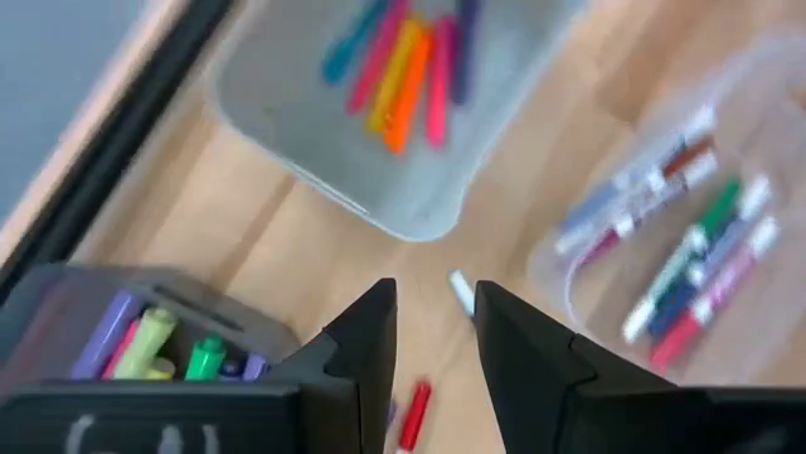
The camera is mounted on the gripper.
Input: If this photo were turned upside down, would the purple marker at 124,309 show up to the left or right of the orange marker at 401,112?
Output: right
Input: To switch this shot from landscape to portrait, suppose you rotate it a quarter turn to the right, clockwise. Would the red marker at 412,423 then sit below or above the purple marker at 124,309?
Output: below
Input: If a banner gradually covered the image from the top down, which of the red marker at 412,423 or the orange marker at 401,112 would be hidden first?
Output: the orange marker
